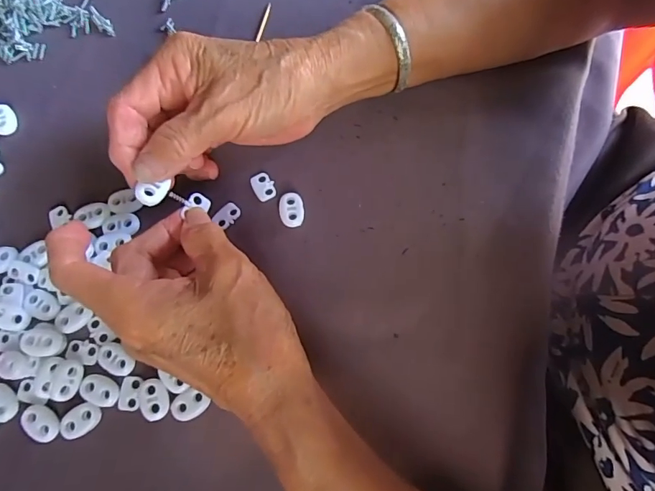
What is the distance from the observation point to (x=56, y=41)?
12.46 inches

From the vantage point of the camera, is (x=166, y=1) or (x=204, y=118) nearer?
(x=204, y=118)

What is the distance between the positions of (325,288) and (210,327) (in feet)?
0.295

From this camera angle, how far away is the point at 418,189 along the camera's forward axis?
0.936 feet

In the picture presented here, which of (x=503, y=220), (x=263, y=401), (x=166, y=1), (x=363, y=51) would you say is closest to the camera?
(x=263, y=401)

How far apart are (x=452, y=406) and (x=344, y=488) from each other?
3.47 inches

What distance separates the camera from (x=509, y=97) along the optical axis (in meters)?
0.299

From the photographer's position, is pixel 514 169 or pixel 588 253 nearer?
pixel 514 169

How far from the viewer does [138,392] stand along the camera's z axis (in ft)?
0.811

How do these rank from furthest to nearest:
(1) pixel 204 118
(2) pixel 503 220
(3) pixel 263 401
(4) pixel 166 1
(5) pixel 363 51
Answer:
(4) pixel 166 1
(2) pixel 503 220
(5) pixel 363 51
(1) pixel 204 118
(3) pixel 263 401

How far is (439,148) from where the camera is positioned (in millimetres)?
292

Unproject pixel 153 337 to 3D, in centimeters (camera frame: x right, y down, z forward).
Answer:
(-7.6, 4.0, 18.9)

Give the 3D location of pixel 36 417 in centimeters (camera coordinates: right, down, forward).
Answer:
(-16.2, 9.6, 24.3)

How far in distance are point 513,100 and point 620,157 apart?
14.6 centimetres

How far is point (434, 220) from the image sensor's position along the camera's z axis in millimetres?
278

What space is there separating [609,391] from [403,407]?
147mm

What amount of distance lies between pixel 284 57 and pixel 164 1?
0.522ft

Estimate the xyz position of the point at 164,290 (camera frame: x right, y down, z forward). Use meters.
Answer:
(-0.073, 0.020, 0.197)

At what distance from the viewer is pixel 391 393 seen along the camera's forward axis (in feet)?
0.805

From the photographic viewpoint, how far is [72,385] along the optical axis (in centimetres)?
24.5

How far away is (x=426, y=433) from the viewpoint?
23.7 centimetres

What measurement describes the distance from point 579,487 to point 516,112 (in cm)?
25.9

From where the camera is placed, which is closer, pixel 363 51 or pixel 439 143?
pixel 363 51
